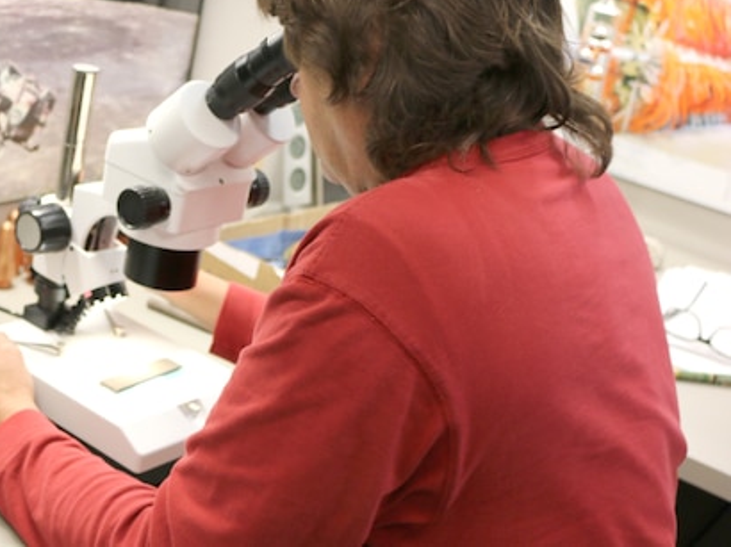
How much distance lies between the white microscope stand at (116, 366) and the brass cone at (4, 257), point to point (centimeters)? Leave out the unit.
30
